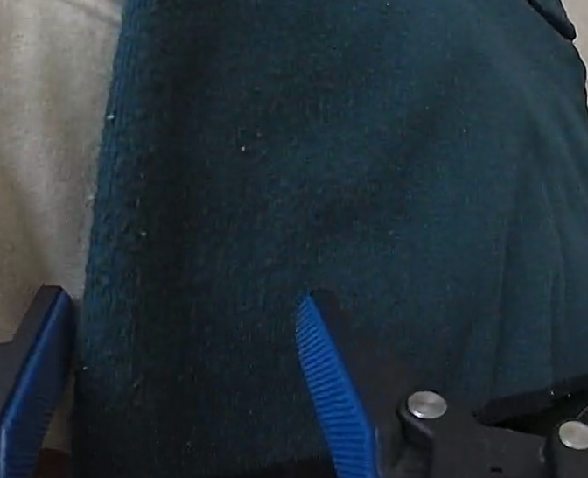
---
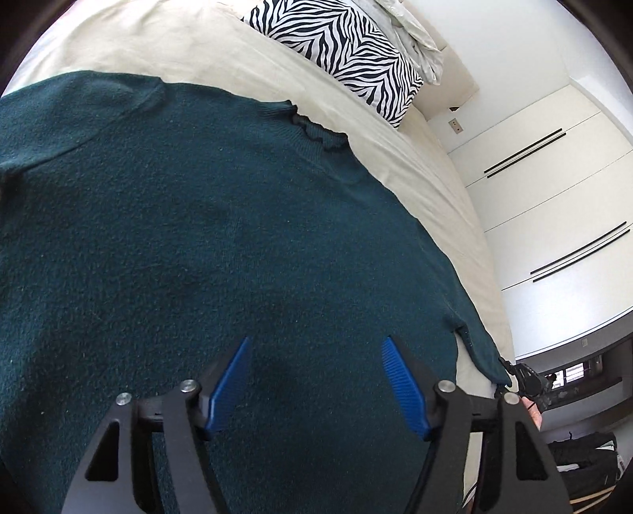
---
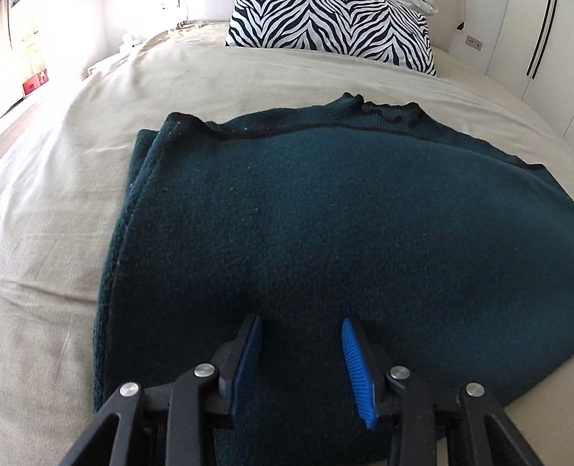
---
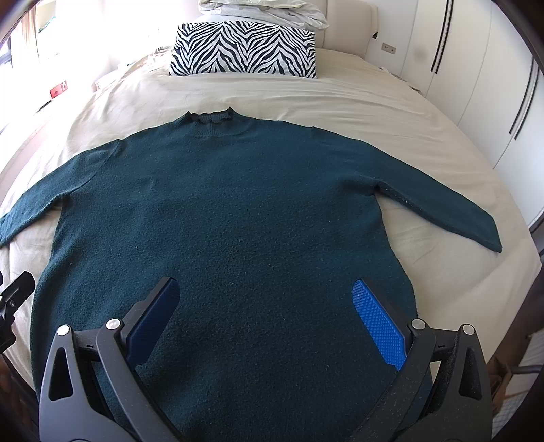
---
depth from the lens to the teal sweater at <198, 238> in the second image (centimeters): 13.3
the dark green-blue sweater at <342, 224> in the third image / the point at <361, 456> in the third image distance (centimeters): 11.8
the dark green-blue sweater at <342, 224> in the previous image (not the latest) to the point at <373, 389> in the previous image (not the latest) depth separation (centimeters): 7.8
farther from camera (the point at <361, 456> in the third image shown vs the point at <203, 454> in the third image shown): point at <361, 456> in the third image shown
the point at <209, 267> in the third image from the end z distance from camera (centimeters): 13.2
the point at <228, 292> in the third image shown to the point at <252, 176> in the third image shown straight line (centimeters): 8.1
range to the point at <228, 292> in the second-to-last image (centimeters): 11.7
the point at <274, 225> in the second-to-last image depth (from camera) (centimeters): 14.0
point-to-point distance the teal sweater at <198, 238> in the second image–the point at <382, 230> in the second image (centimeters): 21.1
